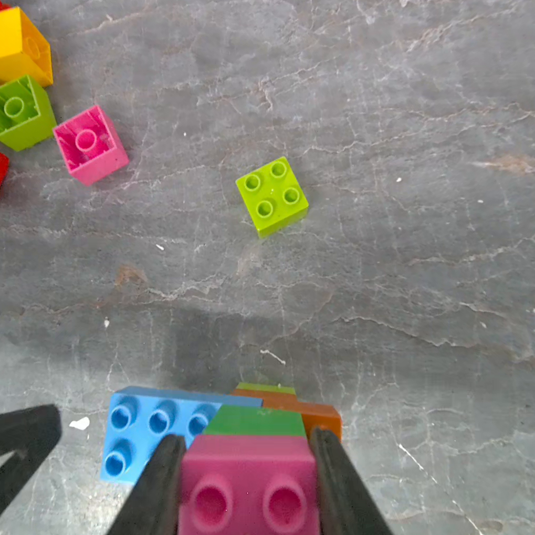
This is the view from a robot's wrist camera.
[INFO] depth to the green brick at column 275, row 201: 19.8cm.
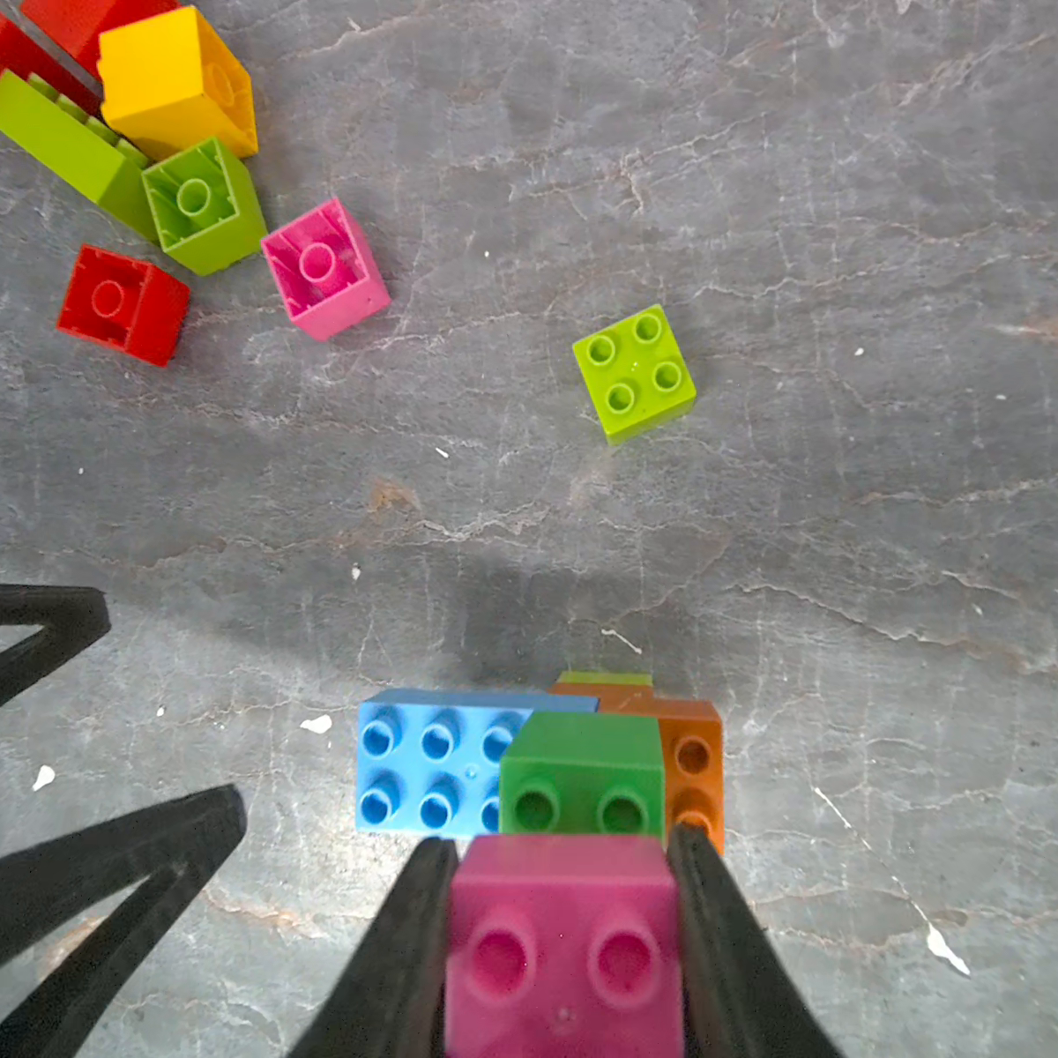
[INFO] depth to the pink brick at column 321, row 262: 21.5cm.
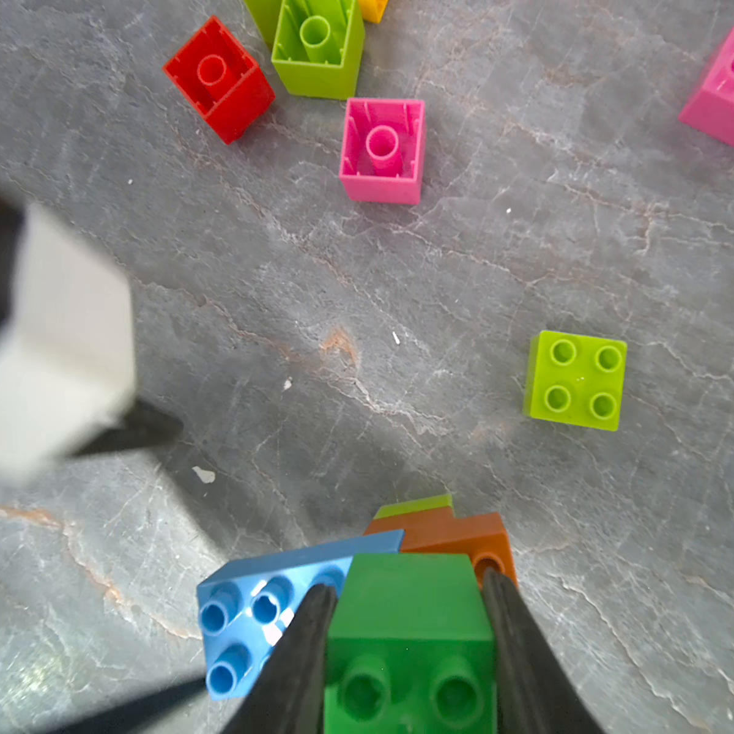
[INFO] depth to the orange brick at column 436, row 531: 12.8cm.
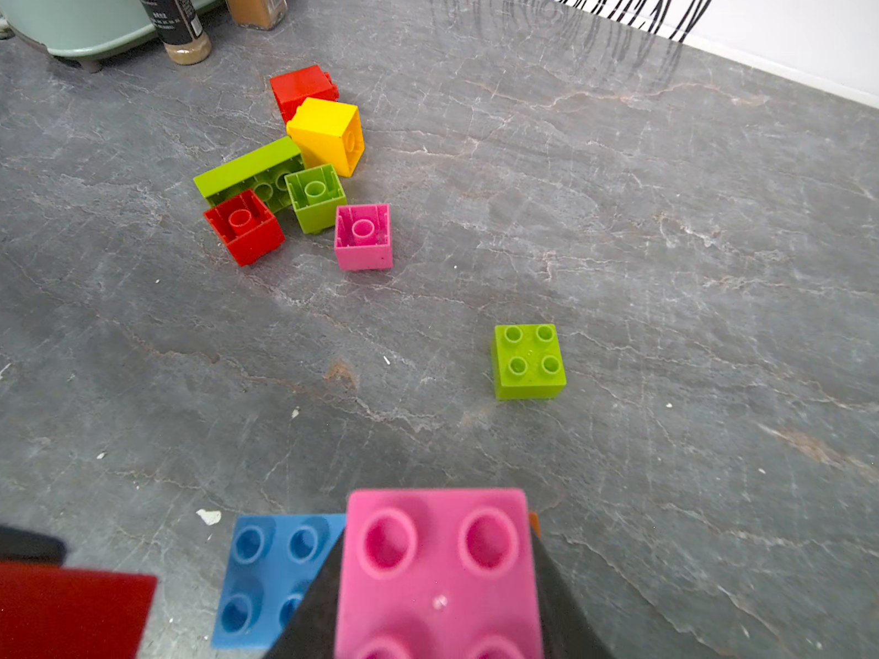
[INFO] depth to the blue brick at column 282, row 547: 11.1cm.
